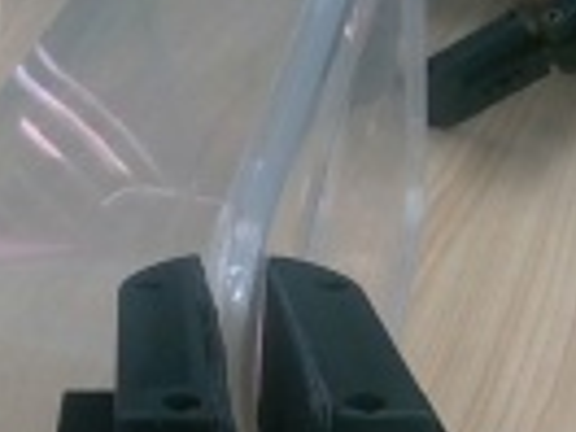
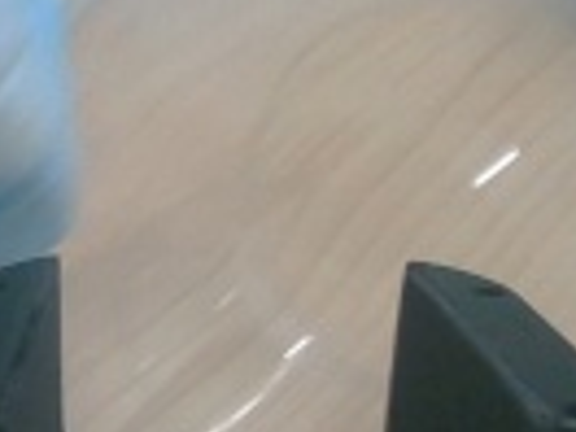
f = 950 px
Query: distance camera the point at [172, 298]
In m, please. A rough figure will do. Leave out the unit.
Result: 0.23
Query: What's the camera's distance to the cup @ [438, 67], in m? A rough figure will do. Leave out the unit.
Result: 0.34
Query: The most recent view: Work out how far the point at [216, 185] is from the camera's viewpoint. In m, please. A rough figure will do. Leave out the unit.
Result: 0.27
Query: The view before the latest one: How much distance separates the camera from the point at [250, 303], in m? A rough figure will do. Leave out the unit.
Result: 0.11
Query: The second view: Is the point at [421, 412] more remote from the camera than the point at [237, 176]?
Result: No
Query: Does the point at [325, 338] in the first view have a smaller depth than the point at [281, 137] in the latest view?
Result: Yes
